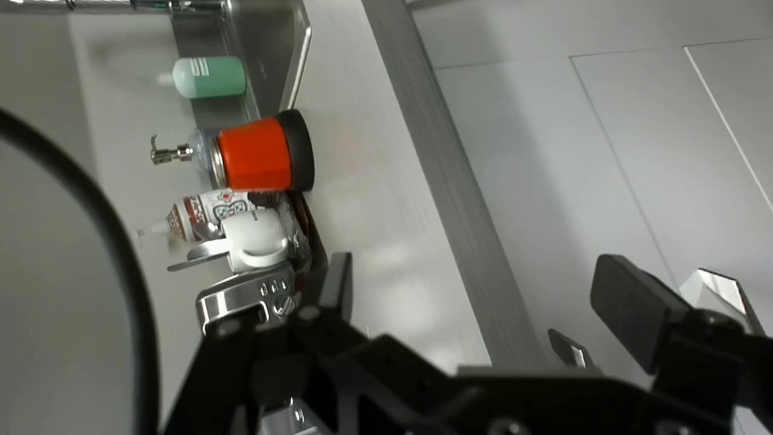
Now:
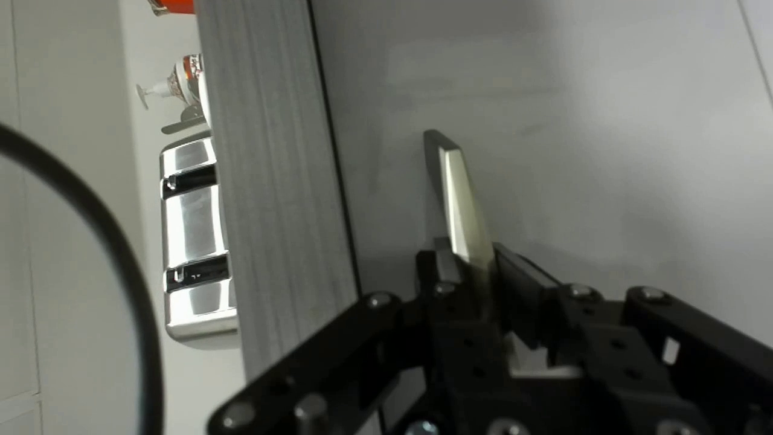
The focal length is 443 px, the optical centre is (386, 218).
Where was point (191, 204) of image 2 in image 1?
hidden
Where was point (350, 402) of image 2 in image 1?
on the gripper
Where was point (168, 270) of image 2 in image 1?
hidden
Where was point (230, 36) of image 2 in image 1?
[487, 301]
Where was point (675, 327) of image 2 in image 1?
on the gripper
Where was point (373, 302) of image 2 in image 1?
on the gripper
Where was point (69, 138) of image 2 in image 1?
[58, 282]
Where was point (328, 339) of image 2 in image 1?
on the gripper
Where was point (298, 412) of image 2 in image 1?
on the gripper
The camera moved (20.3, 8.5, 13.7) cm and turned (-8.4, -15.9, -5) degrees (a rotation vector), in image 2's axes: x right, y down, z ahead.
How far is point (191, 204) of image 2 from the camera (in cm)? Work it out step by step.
In image 1: hidden, so can't triangulate
Depth ~ 53.0 cm
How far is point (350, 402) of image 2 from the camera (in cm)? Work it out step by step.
In image 1: it moves with the camera, so can't triangulate
Depth ~ 9.9 cm
